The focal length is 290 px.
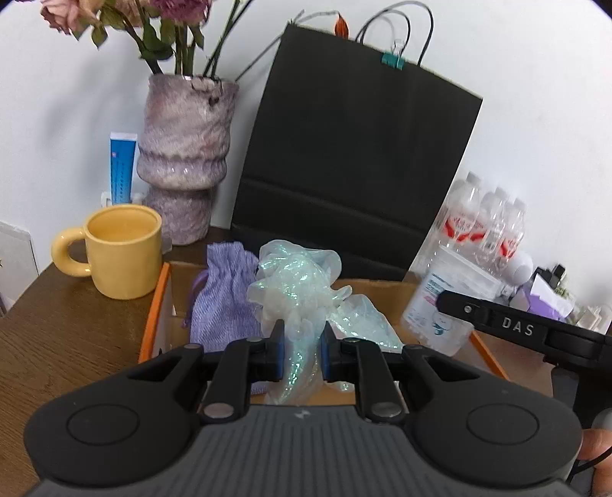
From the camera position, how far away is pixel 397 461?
4.2 centimetres

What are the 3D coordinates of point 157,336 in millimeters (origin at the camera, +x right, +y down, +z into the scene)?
(-109, 59, 189)

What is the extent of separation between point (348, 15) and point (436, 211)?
1.061ft

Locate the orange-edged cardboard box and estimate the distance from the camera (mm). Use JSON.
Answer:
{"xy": [155, 307], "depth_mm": 199}

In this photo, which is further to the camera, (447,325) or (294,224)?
(294,224)

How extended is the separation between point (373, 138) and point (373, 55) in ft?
0.34

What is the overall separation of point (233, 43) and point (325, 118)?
0.709 ft

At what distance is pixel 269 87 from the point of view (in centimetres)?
27.9

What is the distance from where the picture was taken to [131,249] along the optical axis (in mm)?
252

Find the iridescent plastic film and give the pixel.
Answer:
[298,306]

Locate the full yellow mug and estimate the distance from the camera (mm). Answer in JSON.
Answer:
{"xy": [119, 250], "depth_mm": 244}

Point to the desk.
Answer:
(57, 336)

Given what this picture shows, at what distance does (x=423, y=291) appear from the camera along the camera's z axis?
9.45 inches

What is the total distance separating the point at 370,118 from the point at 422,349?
11.03 inches

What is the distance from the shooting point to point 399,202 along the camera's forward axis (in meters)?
0.34

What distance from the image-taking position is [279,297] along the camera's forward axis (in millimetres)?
145

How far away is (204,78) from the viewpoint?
26.9 cm

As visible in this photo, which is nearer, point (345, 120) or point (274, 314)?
point (274, 314)

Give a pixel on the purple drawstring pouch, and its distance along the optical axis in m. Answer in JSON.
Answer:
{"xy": [225, 302], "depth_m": 0.232}

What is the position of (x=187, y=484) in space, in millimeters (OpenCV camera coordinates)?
(-20, 39, 35)

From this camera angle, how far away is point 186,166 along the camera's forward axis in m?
0.32

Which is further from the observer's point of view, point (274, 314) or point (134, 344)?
point (134, 344)

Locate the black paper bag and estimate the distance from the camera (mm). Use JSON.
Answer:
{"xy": [352, 168], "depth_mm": 323}
